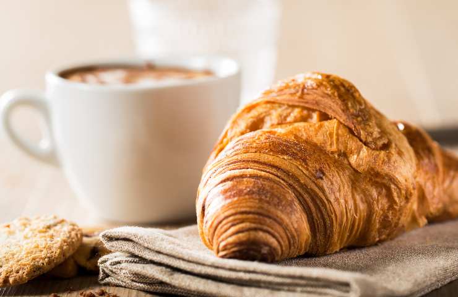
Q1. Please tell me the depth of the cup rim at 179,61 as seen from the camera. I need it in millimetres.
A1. 474

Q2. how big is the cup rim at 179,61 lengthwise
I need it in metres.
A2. 0.090

